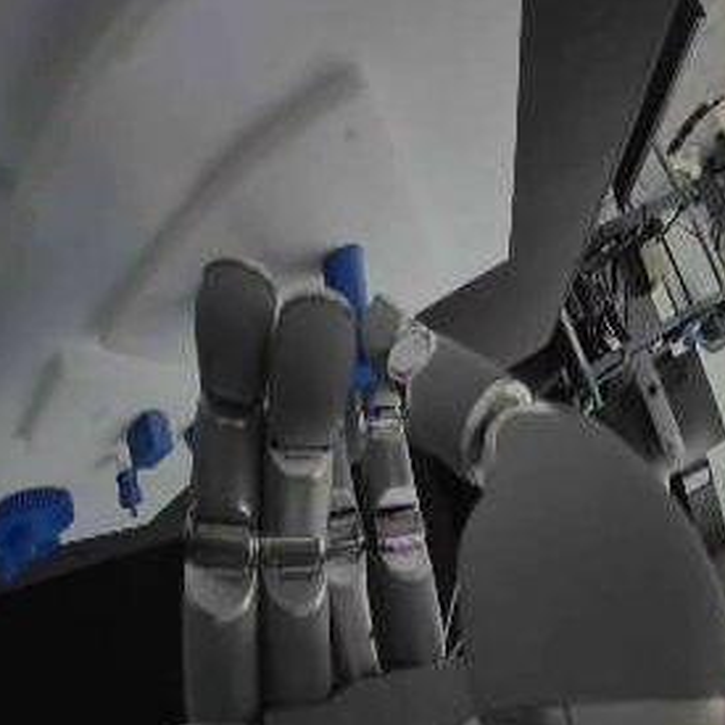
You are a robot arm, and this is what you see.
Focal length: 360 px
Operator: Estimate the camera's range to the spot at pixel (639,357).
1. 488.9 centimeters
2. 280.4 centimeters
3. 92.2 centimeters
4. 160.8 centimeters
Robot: 3
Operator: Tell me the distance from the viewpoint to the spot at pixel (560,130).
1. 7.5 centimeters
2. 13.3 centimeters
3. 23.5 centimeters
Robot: 2
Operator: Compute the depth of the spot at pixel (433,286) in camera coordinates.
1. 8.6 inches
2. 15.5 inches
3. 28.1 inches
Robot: 1
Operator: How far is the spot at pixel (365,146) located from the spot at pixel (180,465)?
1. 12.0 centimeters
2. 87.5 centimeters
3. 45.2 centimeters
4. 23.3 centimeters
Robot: 4
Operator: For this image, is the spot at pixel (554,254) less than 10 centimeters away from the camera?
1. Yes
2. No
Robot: 2
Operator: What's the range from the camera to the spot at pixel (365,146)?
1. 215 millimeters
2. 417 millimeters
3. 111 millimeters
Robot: 3
